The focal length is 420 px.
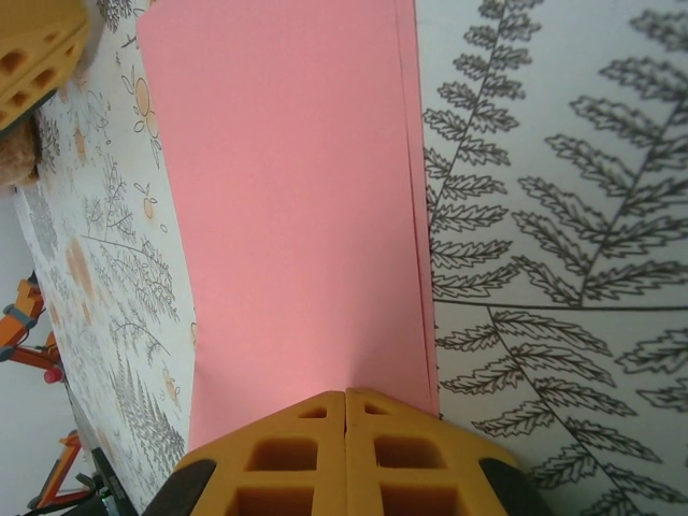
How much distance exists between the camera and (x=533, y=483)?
6.4 centimetres

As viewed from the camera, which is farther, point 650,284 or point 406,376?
point 406,376

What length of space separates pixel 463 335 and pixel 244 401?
0.314 feet

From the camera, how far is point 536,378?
0.195 ft

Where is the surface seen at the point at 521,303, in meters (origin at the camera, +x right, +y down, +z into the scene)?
(0.024, 0.006, 0.058)

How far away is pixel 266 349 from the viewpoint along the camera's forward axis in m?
0.118

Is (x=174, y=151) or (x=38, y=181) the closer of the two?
(x=174, y=151)

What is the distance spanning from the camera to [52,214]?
340 millimetres

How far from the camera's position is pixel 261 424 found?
0.075 metres

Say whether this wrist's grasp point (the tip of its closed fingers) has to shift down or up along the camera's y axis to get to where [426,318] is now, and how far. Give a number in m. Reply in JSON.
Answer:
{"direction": "up", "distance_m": 0.024}

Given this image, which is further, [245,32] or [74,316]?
[74,316]

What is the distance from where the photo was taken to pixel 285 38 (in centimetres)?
8.0

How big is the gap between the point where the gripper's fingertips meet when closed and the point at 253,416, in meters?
0.056

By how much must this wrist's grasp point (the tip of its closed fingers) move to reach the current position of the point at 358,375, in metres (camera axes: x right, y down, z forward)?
(0.002, -0.009, -0.004)

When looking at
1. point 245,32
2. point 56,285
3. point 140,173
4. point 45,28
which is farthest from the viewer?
point 56,285

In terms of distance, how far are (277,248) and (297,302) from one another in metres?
0.014

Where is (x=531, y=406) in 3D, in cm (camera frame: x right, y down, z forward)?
(2.7, 2.2, 6.1)

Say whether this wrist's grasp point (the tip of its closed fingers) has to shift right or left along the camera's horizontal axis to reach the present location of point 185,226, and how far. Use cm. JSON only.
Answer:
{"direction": "left", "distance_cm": 5.3}

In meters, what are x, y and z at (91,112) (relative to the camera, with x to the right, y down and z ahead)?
(-0.113, -0.065, 0.187)

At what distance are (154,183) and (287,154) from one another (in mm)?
85

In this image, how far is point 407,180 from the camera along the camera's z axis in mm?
67

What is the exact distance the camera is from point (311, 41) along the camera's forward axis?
0.075 m

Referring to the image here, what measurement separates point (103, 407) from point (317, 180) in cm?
42.5

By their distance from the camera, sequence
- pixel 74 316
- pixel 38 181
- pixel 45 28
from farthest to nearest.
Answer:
pixel 74 316 → pixel 38 181 → pixel 45 28

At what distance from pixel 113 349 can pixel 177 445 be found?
0.343 feet

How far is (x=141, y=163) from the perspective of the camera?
0.156 m

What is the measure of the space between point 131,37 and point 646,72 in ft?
0.475
